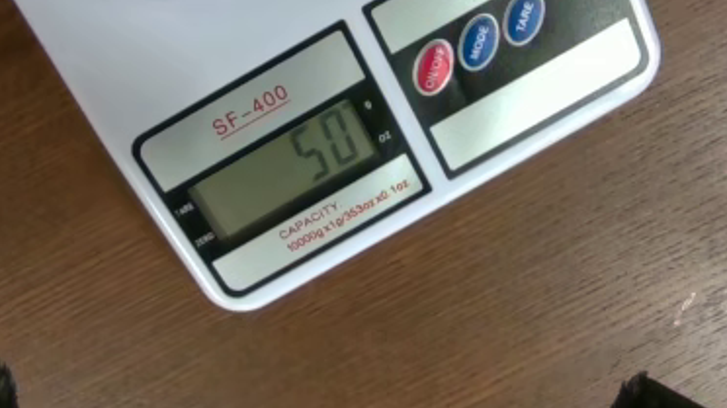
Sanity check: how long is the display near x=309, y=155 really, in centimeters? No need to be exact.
5cm.

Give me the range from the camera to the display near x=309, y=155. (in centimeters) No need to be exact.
18cm.

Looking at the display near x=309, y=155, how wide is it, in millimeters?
18mm.

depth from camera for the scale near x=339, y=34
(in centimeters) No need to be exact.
17cm.

